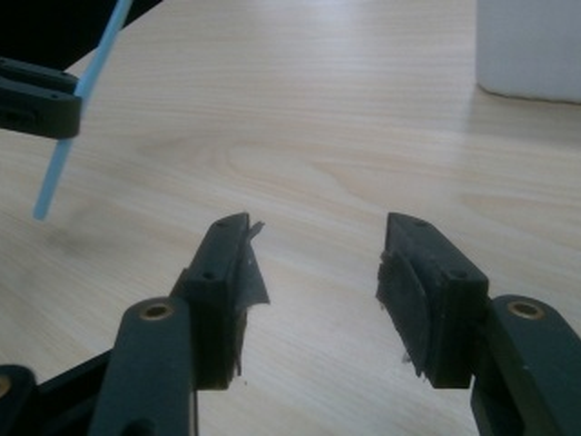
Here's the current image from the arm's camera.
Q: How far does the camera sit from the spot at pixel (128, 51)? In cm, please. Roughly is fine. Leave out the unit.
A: 48
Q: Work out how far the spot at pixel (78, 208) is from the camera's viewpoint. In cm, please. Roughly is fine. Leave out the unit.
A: 28
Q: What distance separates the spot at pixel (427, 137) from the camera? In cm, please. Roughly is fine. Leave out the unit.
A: 23
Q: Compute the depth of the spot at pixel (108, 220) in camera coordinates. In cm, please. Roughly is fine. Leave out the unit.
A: 26
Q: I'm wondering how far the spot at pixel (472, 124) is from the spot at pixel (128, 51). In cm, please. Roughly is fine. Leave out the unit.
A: 42
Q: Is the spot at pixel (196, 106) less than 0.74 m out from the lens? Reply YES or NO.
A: YES
